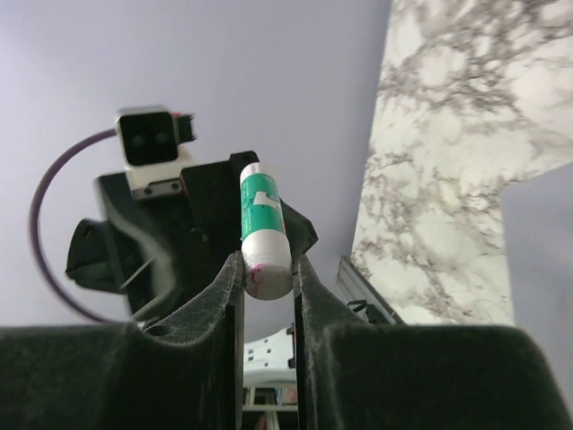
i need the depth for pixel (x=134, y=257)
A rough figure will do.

9 inches.

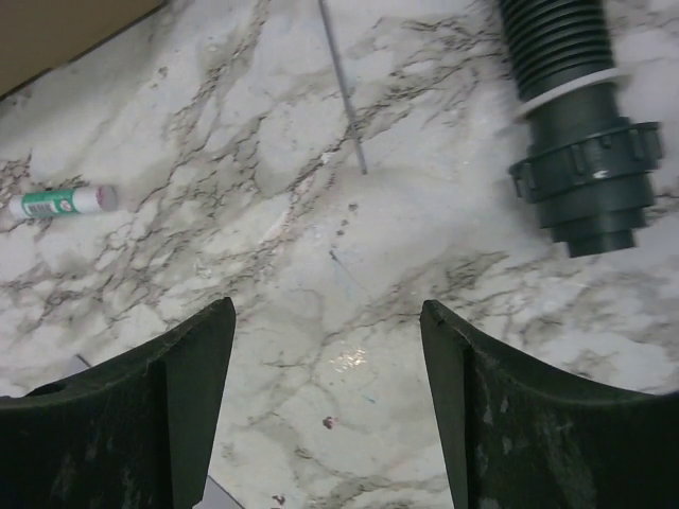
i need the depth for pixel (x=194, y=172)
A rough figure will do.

12 inches.

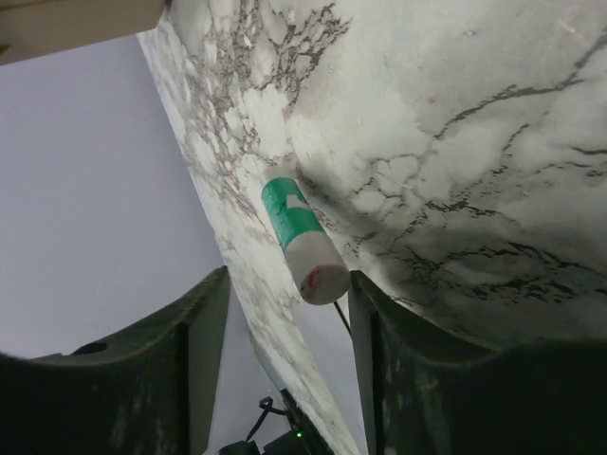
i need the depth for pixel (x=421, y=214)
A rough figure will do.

5 inches.

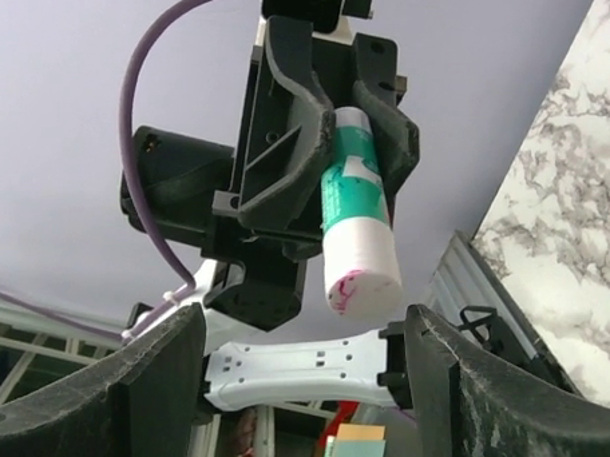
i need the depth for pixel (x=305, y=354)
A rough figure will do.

20 inches.

